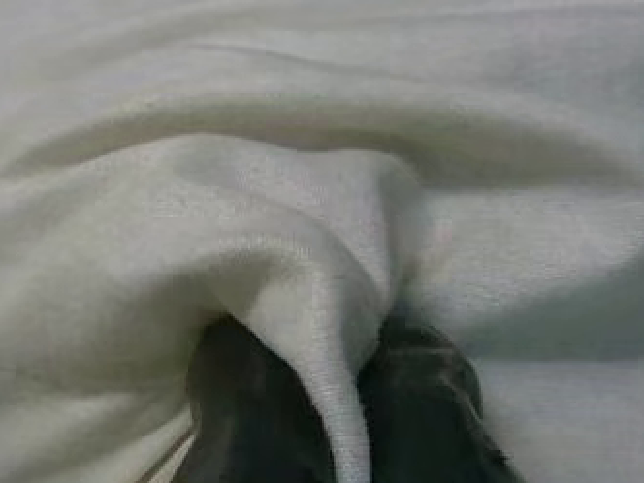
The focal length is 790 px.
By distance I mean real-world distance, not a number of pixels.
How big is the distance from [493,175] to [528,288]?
1.5cm

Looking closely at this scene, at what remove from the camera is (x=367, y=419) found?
0.228 feet

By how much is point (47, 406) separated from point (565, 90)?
0.084m

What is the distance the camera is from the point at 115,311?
0.295 ft

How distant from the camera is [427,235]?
0.100 meters

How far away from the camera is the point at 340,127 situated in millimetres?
100

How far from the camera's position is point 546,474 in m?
0.091

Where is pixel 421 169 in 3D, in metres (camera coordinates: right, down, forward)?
(0.013, -0.009, 0.103)

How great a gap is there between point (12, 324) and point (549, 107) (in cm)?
7.7

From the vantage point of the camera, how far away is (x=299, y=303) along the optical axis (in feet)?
0.240

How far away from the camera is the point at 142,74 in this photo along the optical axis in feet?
0.366

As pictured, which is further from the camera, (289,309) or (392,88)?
(392,88)

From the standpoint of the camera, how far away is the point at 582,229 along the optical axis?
0.097 m

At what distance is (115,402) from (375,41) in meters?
0.064

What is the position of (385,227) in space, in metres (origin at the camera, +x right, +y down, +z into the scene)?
(0.007, -0.001, 0.091)

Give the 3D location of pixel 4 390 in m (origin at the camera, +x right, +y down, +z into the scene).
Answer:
(-0.049, 0.023, 0.116)

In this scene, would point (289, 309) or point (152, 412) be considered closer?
point (289, 309)

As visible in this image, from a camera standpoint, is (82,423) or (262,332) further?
(82,423)

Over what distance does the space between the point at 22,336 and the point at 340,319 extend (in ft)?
0.178

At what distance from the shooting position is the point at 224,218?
0.270 ft

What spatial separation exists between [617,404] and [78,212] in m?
0.073
